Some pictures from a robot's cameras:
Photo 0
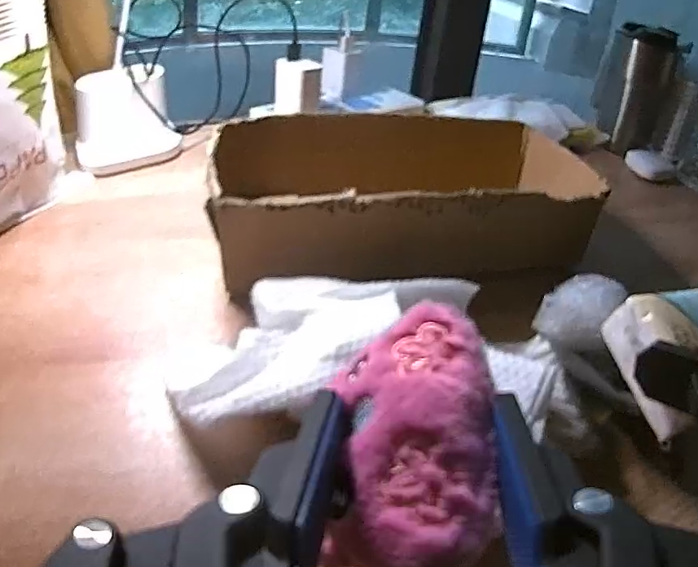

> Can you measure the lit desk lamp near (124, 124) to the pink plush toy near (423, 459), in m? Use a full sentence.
As the crow flies, the lit desk lamp near (124, 124) to the pink plush toy near (423, 459) is 0.439 metres.
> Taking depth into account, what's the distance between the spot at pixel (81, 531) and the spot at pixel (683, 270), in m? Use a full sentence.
The segment joining the spot at pixel (81, 531) and the spot at pixel (683, 270) has a length of 0.441 metres.
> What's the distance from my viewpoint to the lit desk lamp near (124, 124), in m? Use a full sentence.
The lit desk lamp near (124, 124) has a depth from the camera of 0.423 metres.
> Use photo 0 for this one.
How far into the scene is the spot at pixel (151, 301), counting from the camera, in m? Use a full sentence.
Seen from the camera, the spot at pixel (151, 301) lies at a depth of 0.290 metres.
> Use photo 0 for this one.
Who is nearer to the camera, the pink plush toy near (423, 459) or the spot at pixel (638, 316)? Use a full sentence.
Depth-wise, of the pink plush toy near (423, 459) and the spot at pixel (638, 316), the nearer is the pink plush toy near (423, 459).
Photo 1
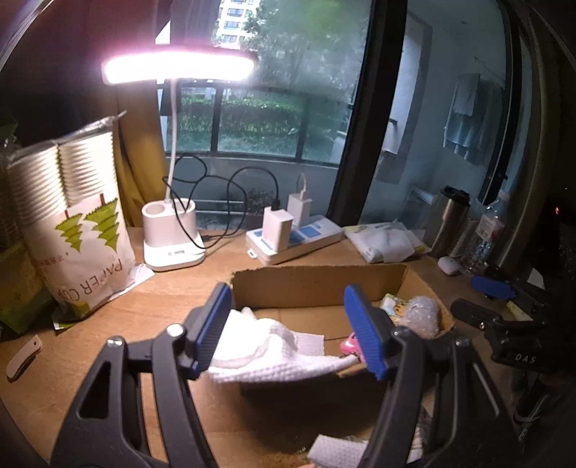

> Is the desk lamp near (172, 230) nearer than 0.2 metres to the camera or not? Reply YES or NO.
NO.
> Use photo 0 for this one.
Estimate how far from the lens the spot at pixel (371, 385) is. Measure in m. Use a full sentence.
The spot at pixel (371, 385) has a depth from the camera of 0.114 metres.
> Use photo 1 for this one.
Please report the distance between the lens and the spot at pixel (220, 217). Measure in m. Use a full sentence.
The camera sees the spot at pixel (220, 217) at a depth of 0.449 metres.
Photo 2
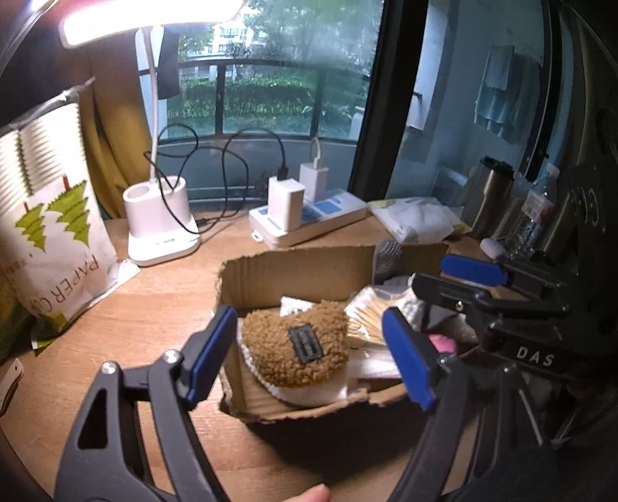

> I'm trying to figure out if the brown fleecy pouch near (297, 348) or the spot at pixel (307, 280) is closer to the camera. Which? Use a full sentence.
Out of the brown fleecy pouch near (297, 348) and the spot at pixel (307, 280), closest to the camera is the brown fleecy pouch near (297, 348).
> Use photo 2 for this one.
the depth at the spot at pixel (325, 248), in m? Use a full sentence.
The depth at the spot at pixel (325, 248) is 0.212 metres.
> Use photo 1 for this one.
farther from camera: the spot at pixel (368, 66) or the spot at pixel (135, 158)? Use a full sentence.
From the camera's viewpoint, the farther of the spot at pixel (368, 66) and the spot at pixel (135, 158) is the spot at pixel (368, 66).
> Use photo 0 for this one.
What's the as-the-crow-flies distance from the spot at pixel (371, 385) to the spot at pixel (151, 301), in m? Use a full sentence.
A string stretched from the spot at pixel (371, 385) to the spot at pixel (151, 301) would measure 0.217 metres.
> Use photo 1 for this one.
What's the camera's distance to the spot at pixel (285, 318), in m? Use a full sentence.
The camera sees the spot at pixel (285, 318) at a depth of 0.265 metres.
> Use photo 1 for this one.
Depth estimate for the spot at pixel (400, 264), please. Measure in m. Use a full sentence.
Relative to the camera, the spot at pixel (400, 264) sits at a depth of 0.293 metres.
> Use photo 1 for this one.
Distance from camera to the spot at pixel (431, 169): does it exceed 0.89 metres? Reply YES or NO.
YES.
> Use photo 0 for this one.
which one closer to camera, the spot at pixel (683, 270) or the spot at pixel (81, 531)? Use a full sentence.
For the spot at pixel (683, 270) versus the spot at pixel (81, 531), closer to the camera is the spot at pixel (81, 531).
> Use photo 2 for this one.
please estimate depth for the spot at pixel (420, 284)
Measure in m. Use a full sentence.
The photo places the spot at pixel (420, 284) at a depth of 0.142 metres.
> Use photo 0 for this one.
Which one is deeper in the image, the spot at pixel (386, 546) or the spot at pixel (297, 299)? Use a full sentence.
Seen from the camera, of the spot at pixel (297, 299) and the spot at pixel (386, 546) the further one is the spot at pixel (297, 299).
